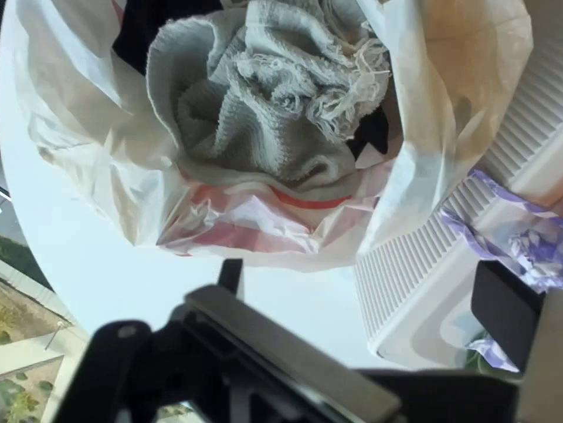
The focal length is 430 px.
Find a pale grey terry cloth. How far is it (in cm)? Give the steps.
Pixel: (268, 69)
Endpoints: (151, 100), (381, 100)
Span in the image = 381 − 151 = 230 px
Real span ≈ 15.4 cm
Depth = focal length × real span / span in the image = 430 × 15.4 / 230 = 28.8 cm
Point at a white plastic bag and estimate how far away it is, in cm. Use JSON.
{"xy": [443, 77], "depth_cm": 24.5}
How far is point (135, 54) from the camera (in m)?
0.326
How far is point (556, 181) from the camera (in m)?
0.287
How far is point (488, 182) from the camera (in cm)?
30.7
